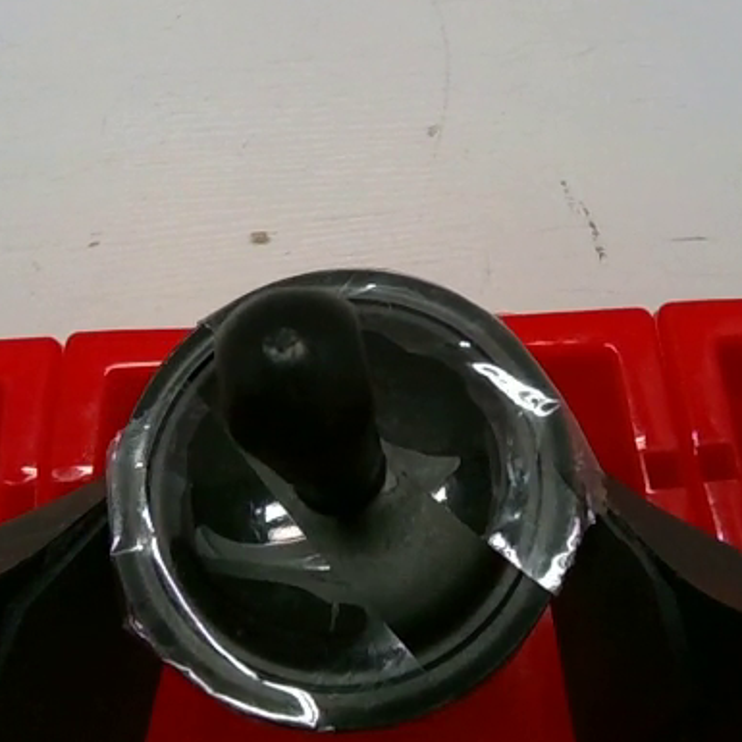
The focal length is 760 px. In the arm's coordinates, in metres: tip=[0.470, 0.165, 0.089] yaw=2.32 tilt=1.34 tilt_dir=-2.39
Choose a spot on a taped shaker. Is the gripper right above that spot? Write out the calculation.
Taped shaker: at (353, 477)
Spot straight below the gripper: (367, 455)
Gap right in the picture ≈ 0.002 m
Gap up in the picture ≈ -0.023 m
Picture right, in the arm's axes = (cos(yaw), sin(yaw)) = (cos(2.32), sin(2.32)) = (-0.681, 0.732)
Picture up, in the arm's axes = (-sin(yaw), cos(yaw)) = (-0.732, -0.681)
Move = gap right × picture right + gap up × picture up = 0.002 × (-0.681, 0.732) + (-0.023) × (-0.732, -0.681) = (0.015, 0.017) m
New position = tip + move = (0.470, 0.165) + (0.015, 0.017) = (0.485, 0.182) m
Length of the move = √(0.015² + 0.017²) = 0.023 m
Lined up (within 0.02 m)? 0.023 ≥ 0.02, so no
